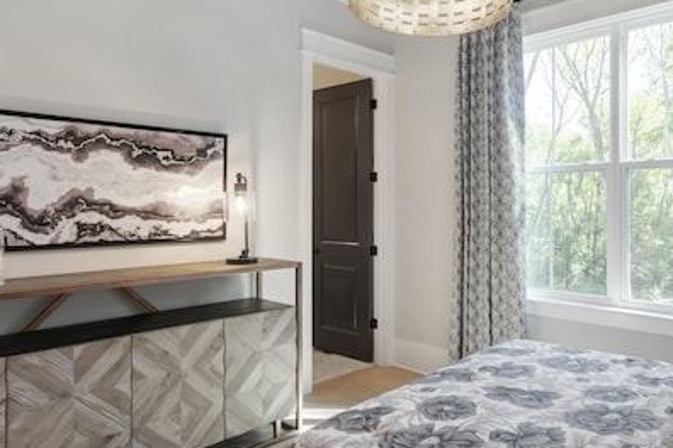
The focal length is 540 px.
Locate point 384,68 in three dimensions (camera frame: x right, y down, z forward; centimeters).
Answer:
(39, -123, 422)

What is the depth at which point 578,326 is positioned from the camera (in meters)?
3.21

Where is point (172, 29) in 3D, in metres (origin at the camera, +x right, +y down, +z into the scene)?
(-0.89, -1.09, 3.15)

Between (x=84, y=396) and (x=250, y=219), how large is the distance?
134 cm

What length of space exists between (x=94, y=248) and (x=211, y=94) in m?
1.09

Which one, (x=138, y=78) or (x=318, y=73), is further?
(x=318, y=73)

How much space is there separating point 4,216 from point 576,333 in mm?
3097

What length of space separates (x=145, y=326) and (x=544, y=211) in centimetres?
248

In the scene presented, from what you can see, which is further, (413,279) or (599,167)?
(413,279)

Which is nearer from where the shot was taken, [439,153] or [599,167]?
[599,167]

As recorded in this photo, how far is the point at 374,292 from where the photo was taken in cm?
442

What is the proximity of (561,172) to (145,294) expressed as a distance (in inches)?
102

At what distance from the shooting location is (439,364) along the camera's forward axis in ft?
13.3

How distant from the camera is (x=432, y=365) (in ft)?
13.5

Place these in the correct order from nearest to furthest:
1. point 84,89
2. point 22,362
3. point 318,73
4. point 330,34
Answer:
point 22,362, point 84,89, point 330,34, point 318,73

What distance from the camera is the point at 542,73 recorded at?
346 centimetres

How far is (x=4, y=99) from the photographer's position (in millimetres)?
2653

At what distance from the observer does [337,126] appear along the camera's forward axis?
15.3ft

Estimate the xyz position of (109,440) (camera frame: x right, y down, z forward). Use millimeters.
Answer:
(-948, 924, 2518)

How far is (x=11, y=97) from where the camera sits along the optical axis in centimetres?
267

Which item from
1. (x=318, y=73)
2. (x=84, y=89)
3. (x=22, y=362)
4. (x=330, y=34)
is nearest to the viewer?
(x=22, y=362)

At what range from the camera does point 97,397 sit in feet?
8.14

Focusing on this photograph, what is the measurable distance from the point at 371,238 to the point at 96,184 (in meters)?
2.11
